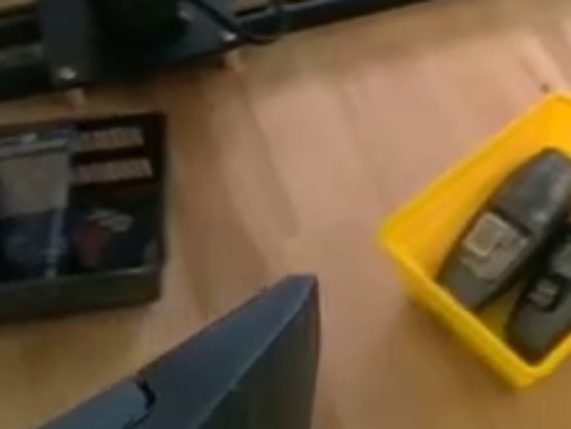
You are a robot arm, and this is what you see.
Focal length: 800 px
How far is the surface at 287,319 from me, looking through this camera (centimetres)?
~8.9cm
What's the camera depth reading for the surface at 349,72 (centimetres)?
~55.9cm
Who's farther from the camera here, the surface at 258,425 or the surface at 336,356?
the surface at 336,356
